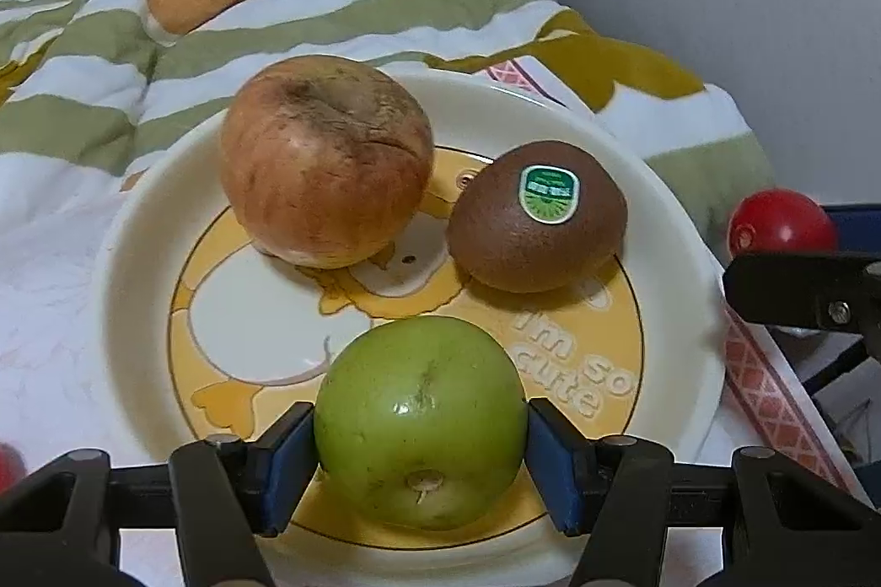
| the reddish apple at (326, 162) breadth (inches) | 2.6 |
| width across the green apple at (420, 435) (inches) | 1.9 |
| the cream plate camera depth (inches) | 7.9 |
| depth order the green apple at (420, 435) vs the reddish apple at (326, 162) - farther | reddish apple |
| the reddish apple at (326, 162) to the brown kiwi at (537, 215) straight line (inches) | 2.6 |
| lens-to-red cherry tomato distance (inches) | 5.7 |
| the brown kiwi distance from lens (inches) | 7.6 |
